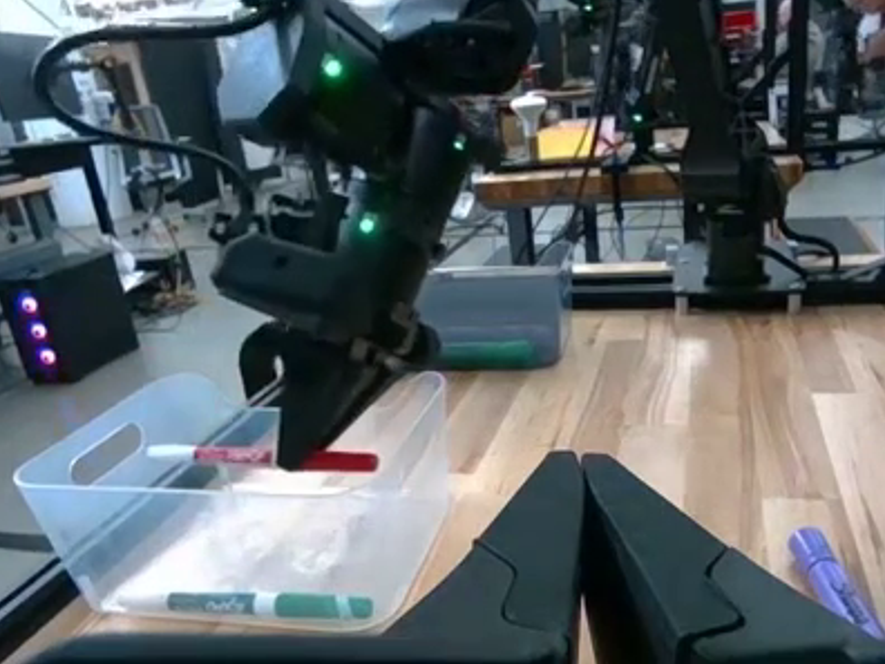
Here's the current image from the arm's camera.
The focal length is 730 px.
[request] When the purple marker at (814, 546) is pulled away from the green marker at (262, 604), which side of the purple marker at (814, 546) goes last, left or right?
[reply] Left.
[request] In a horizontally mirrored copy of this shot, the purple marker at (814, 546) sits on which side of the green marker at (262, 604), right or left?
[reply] Left.
